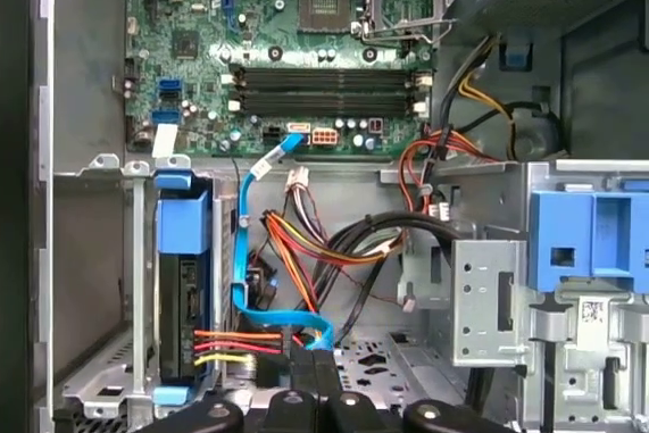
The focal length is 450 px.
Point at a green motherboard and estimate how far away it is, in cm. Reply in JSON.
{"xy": [276, 24], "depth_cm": 35.9}
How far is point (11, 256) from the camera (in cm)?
20.5
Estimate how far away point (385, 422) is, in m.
0.100
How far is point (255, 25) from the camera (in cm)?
35.9
